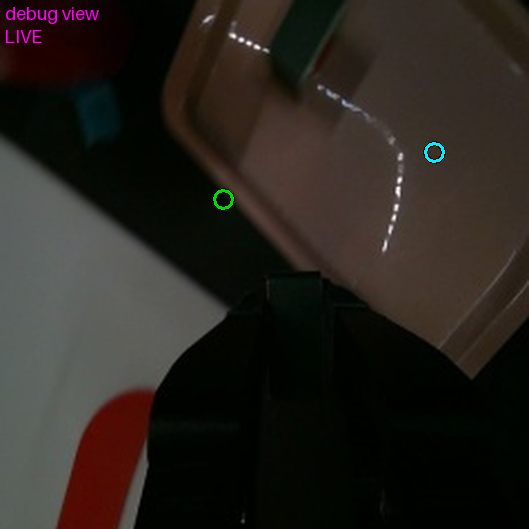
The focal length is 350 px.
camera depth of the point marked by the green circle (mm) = 208
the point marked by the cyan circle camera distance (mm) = 194
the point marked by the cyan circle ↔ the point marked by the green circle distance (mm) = 123
